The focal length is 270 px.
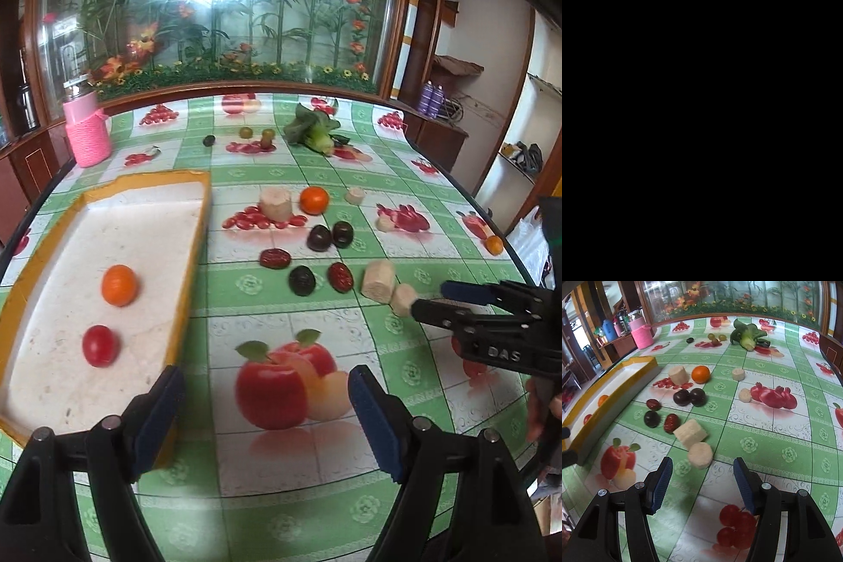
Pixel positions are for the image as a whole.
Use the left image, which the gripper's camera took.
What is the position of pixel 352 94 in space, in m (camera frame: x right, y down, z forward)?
(0.380, -0.962, 1.089)

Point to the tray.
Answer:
(187,260)

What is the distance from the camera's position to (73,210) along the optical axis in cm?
25.1

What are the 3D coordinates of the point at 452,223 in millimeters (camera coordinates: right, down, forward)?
(280, -97, 360)

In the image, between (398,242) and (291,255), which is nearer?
(291,255)

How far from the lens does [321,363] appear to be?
0.645 feet

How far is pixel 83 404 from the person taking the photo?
0.475ft

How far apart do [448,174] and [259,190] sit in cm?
45.8

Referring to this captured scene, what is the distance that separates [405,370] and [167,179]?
31.7 centimetres

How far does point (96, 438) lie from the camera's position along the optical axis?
5.6 cm

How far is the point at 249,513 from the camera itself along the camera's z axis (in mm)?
121

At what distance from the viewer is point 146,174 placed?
269 mm

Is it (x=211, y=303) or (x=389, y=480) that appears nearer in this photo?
(x=389, y=480)

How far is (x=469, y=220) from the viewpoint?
382 mm

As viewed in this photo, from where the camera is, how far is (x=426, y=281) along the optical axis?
0.883ft

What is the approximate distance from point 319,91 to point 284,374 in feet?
4.390

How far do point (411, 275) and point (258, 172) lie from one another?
0.831 ft

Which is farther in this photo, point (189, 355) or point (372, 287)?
point (372, 287)
